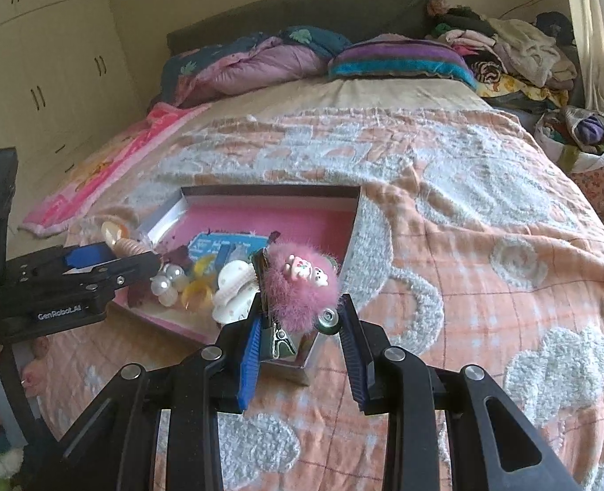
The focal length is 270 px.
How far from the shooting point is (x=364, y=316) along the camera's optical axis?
23.2cm

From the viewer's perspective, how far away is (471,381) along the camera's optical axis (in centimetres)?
5.8

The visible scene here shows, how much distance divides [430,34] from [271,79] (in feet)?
3.918

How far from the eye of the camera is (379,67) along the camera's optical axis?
0.900 meters

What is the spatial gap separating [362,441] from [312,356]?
7.8 cm

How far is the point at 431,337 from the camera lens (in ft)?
0.650

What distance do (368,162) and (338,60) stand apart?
84.2 cm

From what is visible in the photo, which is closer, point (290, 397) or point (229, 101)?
point (290, 397)

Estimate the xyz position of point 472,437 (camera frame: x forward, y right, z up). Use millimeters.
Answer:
(43, 40, -47)

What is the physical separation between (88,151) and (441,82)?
2706 millimetres

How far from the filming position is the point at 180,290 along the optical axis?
279mm

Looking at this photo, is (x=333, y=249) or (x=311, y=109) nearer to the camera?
(x=333, y=249)

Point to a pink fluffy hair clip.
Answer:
(300, 285)

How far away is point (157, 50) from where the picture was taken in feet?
6.037

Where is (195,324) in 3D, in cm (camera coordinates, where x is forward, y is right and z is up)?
(25.5, -10.9, -8.1)

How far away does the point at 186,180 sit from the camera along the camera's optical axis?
507 mm

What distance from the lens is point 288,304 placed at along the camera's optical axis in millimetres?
103
